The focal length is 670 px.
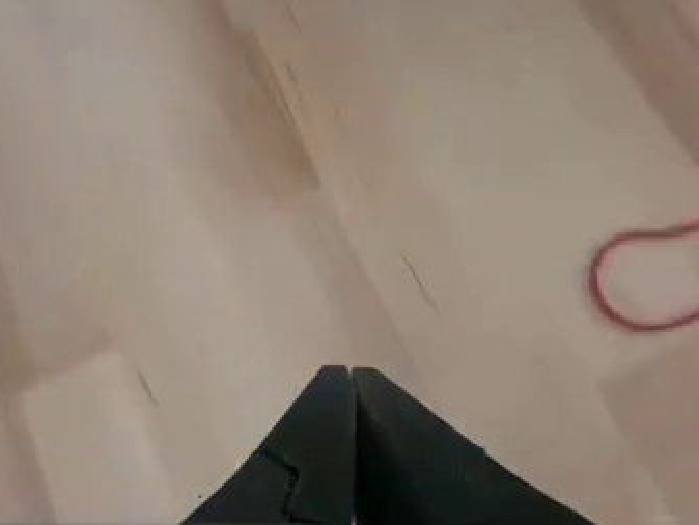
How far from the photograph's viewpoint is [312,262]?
0.234 meters

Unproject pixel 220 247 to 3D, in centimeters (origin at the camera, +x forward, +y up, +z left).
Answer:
(24.0, 0.5, 4.7)

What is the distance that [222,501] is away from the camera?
0.206 feet

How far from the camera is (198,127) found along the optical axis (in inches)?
10.00

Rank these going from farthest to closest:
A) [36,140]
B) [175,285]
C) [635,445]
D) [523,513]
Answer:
[36,140], [175,285], [635,445], [523,513]

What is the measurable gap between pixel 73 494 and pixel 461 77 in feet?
0.658

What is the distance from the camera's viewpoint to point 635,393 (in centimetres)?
21.1

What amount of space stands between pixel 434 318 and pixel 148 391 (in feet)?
0.334

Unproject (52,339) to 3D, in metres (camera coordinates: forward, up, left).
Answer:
(0.239, -0.028, 0.110)

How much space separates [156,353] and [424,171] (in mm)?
114

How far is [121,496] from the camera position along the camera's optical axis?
0.221 m

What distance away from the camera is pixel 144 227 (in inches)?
9.68

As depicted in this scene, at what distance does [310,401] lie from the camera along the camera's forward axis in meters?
0.089

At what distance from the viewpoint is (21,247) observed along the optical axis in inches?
9.85

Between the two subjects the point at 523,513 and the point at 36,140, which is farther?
the point at 36,140

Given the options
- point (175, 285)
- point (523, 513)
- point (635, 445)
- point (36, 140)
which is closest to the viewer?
point (523, 513)

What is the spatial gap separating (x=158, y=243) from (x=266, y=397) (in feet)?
0.230

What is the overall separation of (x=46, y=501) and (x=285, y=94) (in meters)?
0.170

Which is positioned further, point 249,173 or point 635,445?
point 249,173

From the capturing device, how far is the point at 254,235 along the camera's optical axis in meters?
0.240

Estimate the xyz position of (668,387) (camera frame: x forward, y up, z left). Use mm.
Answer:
(211, -38, -96)

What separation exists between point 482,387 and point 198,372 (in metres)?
0.095

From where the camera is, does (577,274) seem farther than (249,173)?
No
